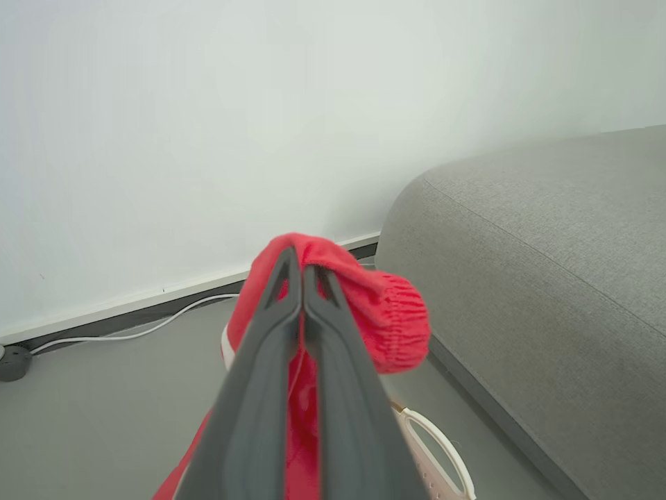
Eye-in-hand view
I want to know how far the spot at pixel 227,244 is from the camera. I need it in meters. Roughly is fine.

0.61 meters or so.

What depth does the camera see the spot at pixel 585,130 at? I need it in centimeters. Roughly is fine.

Close to 105 centimeters.

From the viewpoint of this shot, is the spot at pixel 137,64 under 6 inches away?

Nope.

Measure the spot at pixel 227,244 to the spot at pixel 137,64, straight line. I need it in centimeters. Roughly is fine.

Straight line: 32 centimeters.

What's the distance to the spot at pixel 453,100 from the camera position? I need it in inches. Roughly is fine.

Roughly 27 inches from the viewpoint.

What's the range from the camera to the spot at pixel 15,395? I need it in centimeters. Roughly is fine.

I'd say 45 centimeters.

